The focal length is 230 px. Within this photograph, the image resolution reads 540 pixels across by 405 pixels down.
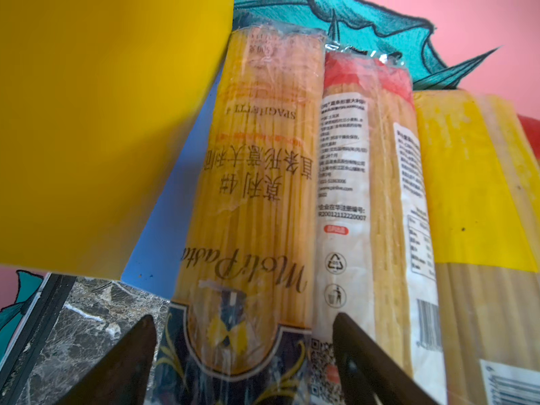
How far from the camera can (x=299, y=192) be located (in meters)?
0.124

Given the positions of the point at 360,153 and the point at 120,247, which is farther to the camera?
the point at 360,153

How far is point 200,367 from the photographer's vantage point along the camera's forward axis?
0.301 feet

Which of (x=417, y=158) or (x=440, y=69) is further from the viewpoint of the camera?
(x=440, y=69)

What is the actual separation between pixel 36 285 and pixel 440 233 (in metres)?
0.414

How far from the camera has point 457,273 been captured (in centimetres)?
15.0

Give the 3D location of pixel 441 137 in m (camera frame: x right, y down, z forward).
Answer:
(0.127, -0.046, 0.186)

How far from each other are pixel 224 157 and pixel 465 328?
0.522 feet

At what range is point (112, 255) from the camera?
106 mm

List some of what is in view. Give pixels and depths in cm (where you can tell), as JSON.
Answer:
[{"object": "shelves", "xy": [47, 122]}, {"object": "spaghetti packet", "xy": [251, 196], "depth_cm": 11.7}, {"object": "red-ended packet", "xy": [375, 175], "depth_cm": 14.2}]

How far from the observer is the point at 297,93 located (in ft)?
0.493

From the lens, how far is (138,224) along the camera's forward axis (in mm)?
125

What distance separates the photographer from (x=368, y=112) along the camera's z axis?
6.31 inches

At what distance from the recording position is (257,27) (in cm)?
17.2

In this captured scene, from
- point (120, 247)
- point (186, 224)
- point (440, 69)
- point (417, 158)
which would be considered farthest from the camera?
point (440, 69)

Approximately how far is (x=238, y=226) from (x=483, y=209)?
156 millimetres

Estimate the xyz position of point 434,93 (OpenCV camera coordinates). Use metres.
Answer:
(0.136, -0.085, 0.205)

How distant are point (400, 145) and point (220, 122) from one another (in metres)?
0.117
